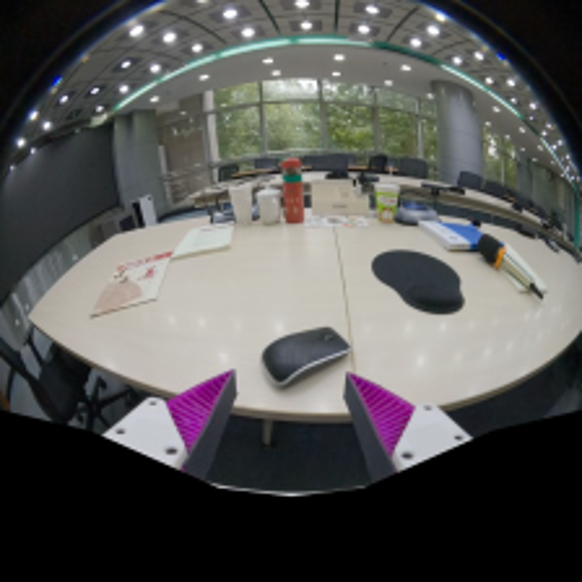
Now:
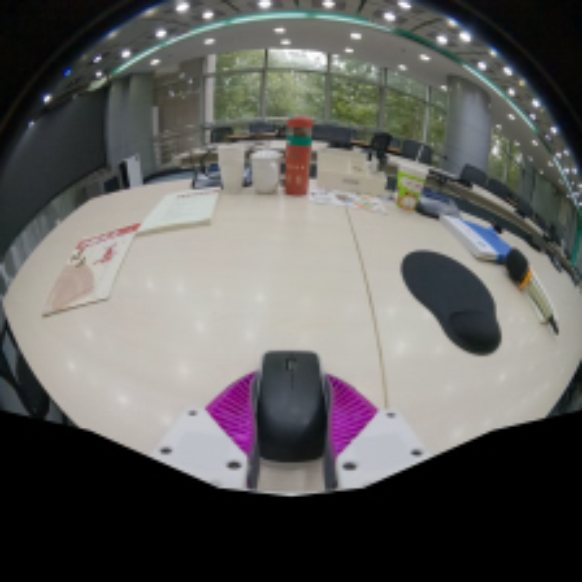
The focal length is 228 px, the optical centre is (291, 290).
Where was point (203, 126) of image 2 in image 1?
[210, 164]
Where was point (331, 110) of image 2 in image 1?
[330, 137]
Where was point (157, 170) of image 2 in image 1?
[170, 209]
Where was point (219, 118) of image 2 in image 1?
[224, 155]
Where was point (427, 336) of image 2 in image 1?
[387, 303]
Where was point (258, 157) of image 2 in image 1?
[262, 195]
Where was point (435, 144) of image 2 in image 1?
[434, 156]
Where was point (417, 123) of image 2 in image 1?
[413, 138]
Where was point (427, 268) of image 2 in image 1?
[395, 262]
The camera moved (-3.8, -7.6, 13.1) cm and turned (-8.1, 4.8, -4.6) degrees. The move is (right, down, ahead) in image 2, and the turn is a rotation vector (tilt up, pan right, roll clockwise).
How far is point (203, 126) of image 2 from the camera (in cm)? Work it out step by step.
In image 1: (210, 164)
Lens distortion: too large to triangulate
Estimated depth ~ 382.9 cm
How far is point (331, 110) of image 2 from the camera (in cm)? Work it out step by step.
In image 1: (330, 137)
Lens distortion: too large to triangulate
Estimated depth ~ 378.7 cm
